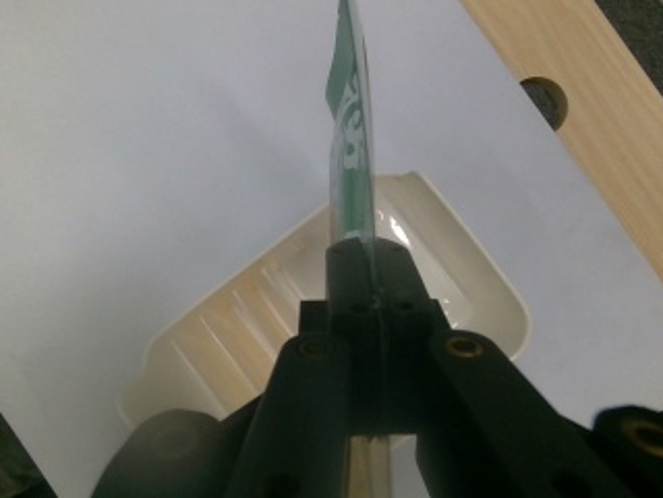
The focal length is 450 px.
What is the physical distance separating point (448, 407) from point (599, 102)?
15.51 inches

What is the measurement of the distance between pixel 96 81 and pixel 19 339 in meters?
0.225

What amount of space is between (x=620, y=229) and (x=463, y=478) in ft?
1.189

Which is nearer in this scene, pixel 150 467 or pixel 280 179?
pixel 150 467

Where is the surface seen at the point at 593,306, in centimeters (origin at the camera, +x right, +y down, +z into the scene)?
(20.5, 4.5, 35.4)

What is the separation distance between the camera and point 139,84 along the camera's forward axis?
1.187 feet

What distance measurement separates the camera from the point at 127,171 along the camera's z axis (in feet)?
1.196

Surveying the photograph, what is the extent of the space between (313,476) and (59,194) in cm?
39.6

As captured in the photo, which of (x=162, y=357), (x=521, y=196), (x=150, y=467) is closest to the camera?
(x=150, y=467)

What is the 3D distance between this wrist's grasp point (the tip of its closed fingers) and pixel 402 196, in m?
0.226

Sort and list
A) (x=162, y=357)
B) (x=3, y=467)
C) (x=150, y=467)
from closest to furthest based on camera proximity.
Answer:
(x=150, y=467) < (x=162, y=357) < (x=3, y=467)

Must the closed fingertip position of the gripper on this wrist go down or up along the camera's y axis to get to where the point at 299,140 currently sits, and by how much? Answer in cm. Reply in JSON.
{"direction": "up", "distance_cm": 9.3}

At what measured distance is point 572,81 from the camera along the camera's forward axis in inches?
14.63

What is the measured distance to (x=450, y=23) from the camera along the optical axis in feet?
1.157

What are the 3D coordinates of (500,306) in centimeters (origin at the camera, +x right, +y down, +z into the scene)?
(11.4, 3.9, 30.6)

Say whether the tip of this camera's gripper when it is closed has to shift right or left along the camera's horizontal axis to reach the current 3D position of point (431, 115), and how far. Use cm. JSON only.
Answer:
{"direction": "right", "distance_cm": 7.2}

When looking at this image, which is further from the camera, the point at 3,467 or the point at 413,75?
the point at 3,467

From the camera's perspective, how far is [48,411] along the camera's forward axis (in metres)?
0.376

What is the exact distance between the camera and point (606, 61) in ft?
1.216

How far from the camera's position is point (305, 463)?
0.167 ft

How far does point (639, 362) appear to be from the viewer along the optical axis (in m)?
0.354

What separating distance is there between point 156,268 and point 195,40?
187mm

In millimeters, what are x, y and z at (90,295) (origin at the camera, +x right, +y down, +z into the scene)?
(-200, 39, 369)

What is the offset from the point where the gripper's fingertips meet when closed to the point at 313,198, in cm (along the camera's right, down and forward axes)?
(-2.1, -4.7, 24.8)

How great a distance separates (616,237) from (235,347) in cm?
30.7

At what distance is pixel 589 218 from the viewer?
1.158 ft
